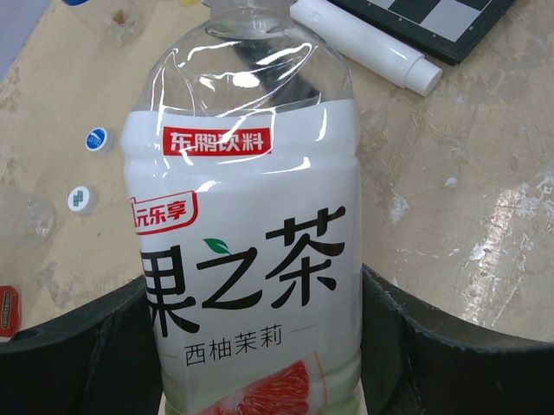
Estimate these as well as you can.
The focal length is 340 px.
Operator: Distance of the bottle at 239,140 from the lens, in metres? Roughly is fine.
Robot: approximately 0.08 m
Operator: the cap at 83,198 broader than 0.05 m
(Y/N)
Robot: N
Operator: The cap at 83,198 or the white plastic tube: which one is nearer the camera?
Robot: the white plastic tube
